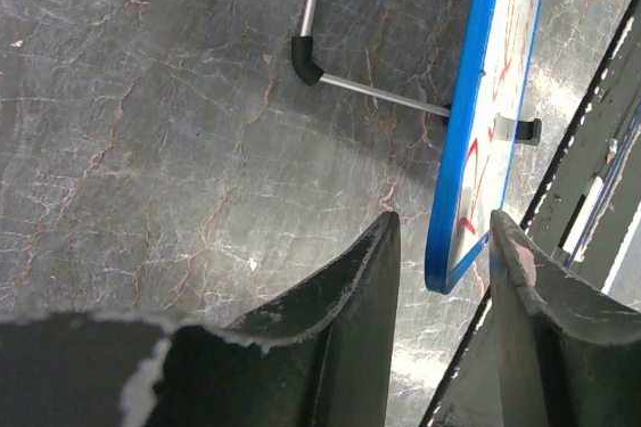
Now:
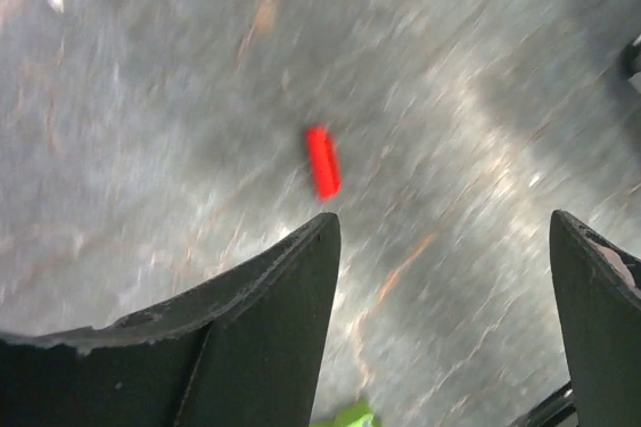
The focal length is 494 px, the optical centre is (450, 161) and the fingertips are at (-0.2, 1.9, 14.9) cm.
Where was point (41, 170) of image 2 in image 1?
out of view
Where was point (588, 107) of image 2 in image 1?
[275, 140]
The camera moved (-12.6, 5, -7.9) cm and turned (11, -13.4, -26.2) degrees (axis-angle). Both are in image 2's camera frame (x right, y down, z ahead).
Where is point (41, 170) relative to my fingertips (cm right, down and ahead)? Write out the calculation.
Match in image 1: out of view, so can't triangulate
Depth by eye ≈ 24.9 cm
Right of the camera ≈ -20.9 cm
Down from the camera ≈ 0.5 cm
From the fingertips = (right, down, depth) - fingertips = (-20.9, 0.5, 24.9) - (-0.2, 1.9, 14.9) = (-20.7, -1.4, 10.0) cm
Between the fingers? no
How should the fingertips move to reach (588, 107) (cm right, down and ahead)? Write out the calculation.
Match in image 1: (275, 140)
Lens distortion: small
Without the rotation = (275, 140) rotated by (-11, 13.4, 26.2) degrees = (399, 185)
Parallax in x = 399 - 588 = -189 px
Pixels from centre = 399 - 450 = -51 px
Depth = (focal length * move right - pixels from centre * move ahead) / parallax = (494 * (-12.6) - (-51) * (-7.9)) / (-189) = (-6224.4 - 402.9) / (-189) = -6627.3 / (-189) = 35.1 cm
Right of the camera = (x - centre x) * depth / focal length = (588 - 450) * 35.1 / 494 = 9.8 cm
Down from the camera = (y - centre y) * depth / focal length = (107 - 161) * 35.1 / 494 = -3.8 cm
From the fingertips = (right, down, depth) - fingertips = (9.8, -3.8, 35.1) - (-0.2, 1.9, 14.9) = (10.0, -5.7, 20.2) cm
Between the fingers? no
